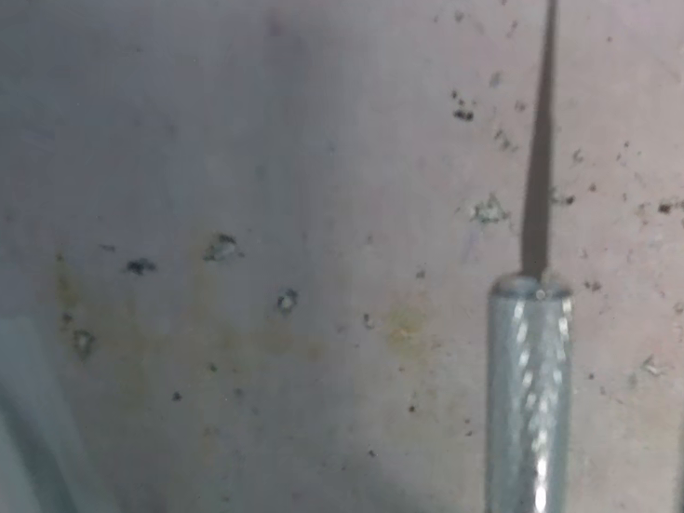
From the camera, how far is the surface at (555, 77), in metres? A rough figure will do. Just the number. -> 0.09
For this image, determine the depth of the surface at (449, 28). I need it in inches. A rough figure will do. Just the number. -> 4
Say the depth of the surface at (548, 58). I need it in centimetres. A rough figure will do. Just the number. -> 9
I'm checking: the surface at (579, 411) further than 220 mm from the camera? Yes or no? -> no
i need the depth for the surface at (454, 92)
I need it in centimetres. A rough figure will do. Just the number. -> 9
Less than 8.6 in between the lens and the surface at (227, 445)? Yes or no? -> yes
